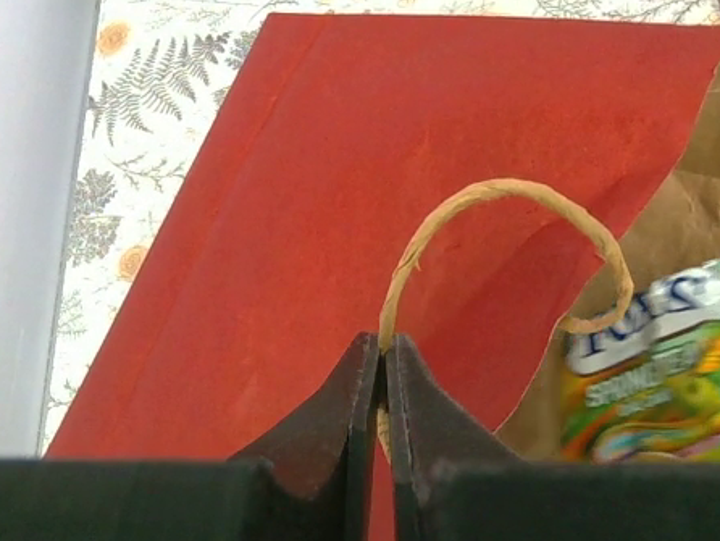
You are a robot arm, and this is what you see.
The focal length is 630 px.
Input: Is pixel (x=58, y=58) less than 40 centimetres away from where the picture was taken? (yes/no)
Output: no
Input: Please determine whether pixel (x=120, y=4) is closer to the camera than pixel (x=441, y=441). (yes/no)
Output: no
Input: Not the pixel distance, the real one: how far is pixel (x=144, y=109) from pixel (x=441, y=441)?
Output: 54.1 centimetres
